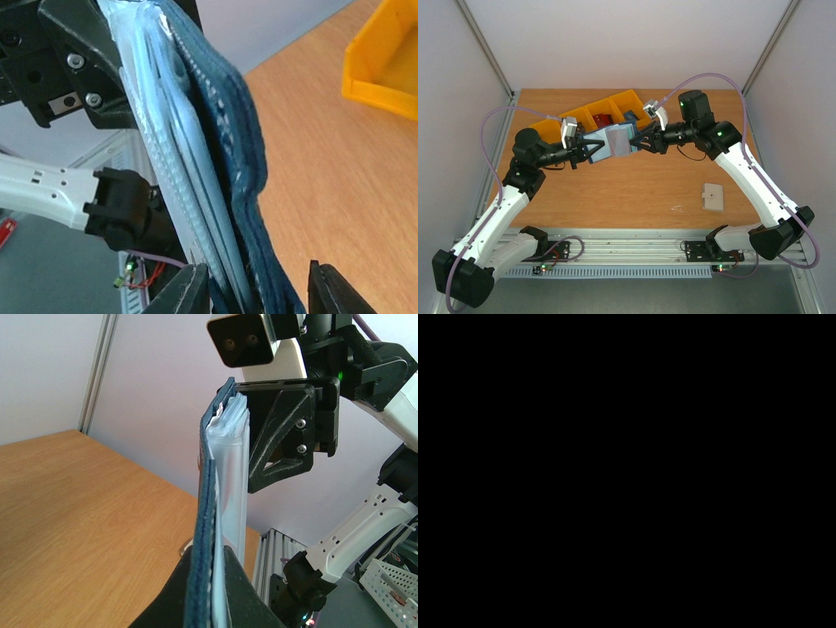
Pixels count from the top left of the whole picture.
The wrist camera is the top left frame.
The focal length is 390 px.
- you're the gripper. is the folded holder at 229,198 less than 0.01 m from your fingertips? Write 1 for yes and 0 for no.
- 0
